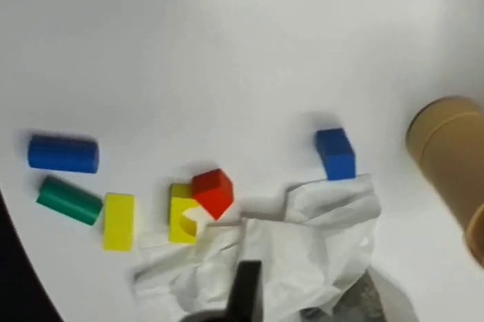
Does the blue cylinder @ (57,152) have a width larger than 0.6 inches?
Yes.
